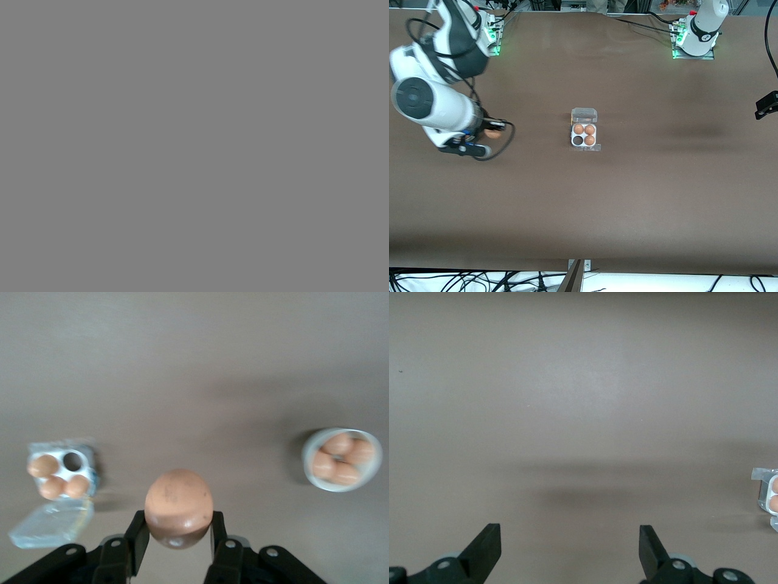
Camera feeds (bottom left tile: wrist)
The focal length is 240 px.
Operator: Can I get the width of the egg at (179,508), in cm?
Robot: 4.3 centimeters
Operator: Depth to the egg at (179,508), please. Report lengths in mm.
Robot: 139 millimeters
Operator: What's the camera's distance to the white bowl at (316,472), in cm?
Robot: 40.3 centimeters
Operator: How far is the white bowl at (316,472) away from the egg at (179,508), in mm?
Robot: 343 millimeters
